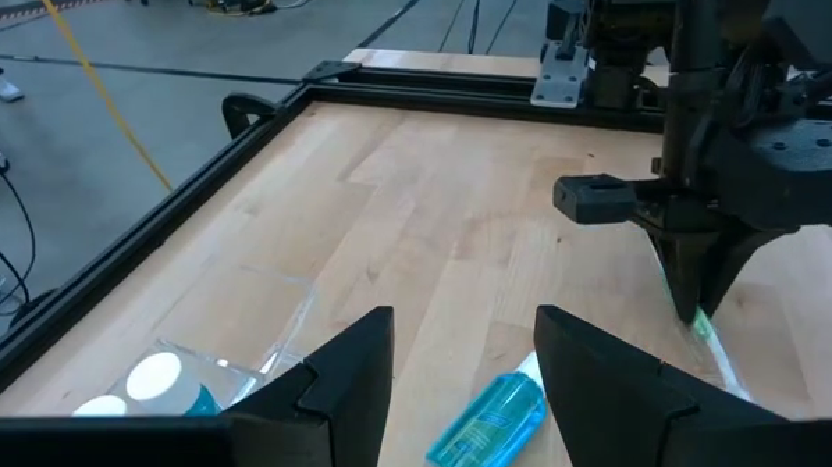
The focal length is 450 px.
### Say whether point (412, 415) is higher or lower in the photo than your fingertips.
lower

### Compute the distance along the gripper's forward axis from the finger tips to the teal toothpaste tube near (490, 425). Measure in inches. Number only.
3.7

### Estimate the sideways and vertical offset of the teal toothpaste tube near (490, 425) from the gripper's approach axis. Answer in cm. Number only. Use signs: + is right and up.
(+2.6, -11.7)

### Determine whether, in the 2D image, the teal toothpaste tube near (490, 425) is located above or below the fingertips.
below

